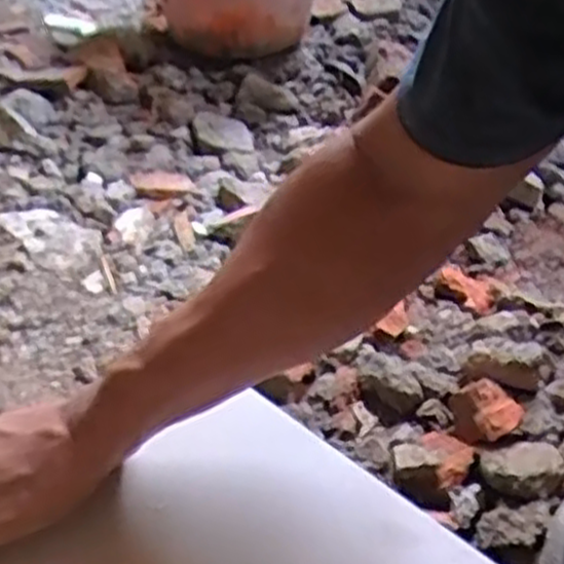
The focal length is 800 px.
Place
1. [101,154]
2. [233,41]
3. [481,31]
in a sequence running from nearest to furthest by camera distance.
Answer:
1. [481,31]
2. [101,154]
3. [233,41]

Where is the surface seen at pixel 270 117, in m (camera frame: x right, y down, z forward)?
(-0.014, -0.200, 0.965)

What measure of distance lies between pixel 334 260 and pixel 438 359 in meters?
0.279

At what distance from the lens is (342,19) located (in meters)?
1.094

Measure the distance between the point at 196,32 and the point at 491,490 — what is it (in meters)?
0.658

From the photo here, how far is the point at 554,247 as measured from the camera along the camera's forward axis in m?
0.785

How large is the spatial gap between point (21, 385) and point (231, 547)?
9.44 inches

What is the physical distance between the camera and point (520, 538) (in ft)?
1.752

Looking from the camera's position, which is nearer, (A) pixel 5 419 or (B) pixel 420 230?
(B) pixel 420 230

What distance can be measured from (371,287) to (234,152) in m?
0.508

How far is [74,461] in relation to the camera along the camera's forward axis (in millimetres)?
423

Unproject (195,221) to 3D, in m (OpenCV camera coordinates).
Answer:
(-0.084, -0.059, 0.780)

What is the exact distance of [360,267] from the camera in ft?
1.308

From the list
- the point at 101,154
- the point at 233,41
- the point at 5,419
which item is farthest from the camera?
the point at 233,41

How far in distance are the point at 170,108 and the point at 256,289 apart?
1.875ft

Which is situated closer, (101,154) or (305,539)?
(305,539)

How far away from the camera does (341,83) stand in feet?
3.249

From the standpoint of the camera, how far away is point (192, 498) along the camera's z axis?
0.459m

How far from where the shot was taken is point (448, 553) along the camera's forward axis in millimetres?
442

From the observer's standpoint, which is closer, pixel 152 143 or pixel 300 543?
pixel 300 543

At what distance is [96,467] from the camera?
1.401 feet

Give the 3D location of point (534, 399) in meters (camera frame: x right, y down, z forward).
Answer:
(0.189, 0.087, 0.612)

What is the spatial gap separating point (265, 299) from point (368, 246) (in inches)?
2.31
